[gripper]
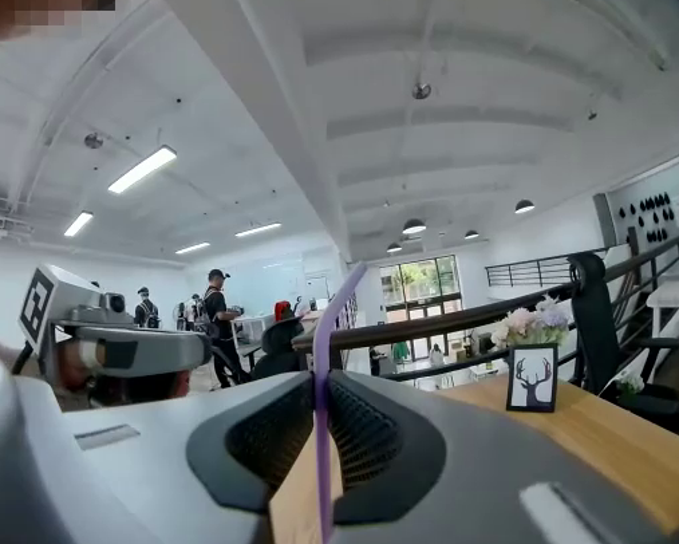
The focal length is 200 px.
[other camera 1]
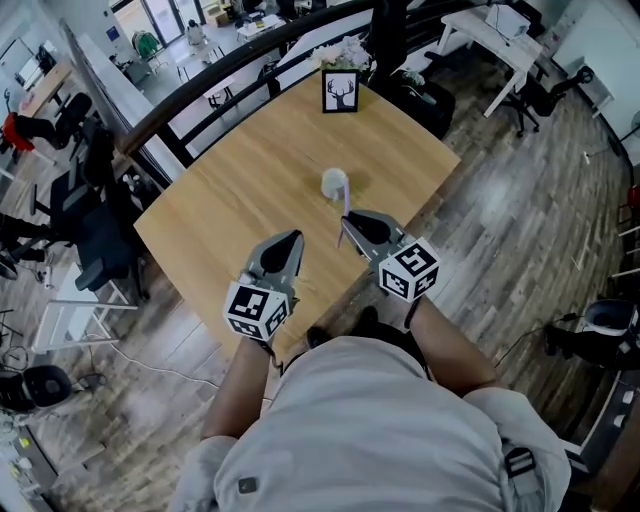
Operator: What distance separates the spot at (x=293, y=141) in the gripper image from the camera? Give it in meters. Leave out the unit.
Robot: 1.2
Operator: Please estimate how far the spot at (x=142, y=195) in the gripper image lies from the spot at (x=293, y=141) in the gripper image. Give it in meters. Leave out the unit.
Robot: 4.4
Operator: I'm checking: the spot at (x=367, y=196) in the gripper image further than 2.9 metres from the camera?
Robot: Yes
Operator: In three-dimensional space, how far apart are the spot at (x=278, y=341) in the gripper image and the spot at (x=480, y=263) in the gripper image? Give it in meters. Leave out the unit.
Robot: 8.2
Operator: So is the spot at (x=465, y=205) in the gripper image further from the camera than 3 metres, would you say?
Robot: Yes
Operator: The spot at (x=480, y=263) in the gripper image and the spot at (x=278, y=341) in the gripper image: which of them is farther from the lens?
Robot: spot at (x=480, y=263) in the gripper image
